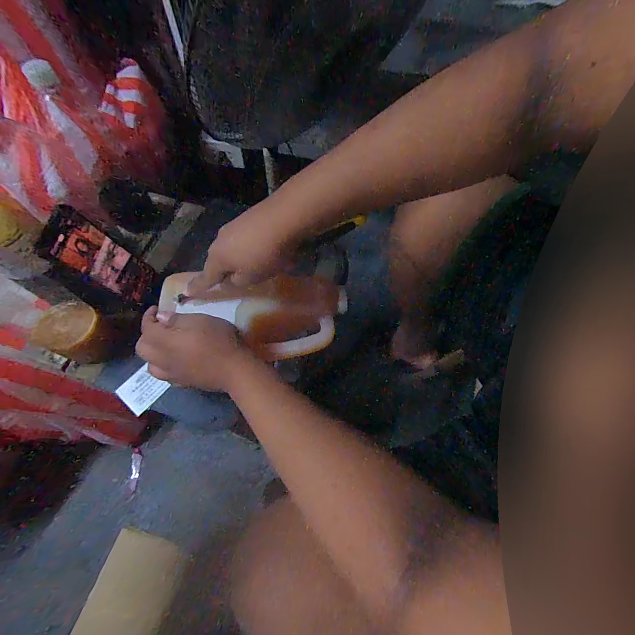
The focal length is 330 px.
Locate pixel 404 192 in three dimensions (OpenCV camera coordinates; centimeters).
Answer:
(10.3, -14.7, 38.5)

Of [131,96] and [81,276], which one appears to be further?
[131,96]

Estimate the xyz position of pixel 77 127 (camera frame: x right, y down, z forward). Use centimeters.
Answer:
(-41.2, -32.7, 56.2)

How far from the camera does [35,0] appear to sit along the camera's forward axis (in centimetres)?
59.3

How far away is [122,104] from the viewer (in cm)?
68.1

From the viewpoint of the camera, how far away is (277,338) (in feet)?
1.463

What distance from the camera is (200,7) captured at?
662 mm

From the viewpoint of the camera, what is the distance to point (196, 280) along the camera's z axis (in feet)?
1.273

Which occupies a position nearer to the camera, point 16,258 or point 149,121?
point 16,258

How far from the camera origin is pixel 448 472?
13.28 inches

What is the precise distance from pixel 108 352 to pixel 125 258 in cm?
14.2

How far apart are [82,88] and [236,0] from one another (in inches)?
13.92

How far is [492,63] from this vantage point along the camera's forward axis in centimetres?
28.7

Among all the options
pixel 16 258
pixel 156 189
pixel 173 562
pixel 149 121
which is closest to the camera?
pixel 16 258

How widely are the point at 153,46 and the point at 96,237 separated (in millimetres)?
541

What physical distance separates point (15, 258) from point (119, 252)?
0.122 meters

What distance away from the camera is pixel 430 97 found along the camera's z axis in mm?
311

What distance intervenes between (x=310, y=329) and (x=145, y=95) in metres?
0.683

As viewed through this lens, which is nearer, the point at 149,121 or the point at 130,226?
the point at 130,226

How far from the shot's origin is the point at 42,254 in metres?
0.398

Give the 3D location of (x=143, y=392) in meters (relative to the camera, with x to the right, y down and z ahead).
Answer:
(-0.249, 0.107, 0.468)

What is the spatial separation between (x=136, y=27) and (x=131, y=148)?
0.288 metres

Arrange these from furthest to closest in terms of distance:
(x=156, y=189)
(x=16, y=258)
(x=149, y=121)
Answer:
(x=149, y=121) → (x=156, y=189) → (x=16, y=258)
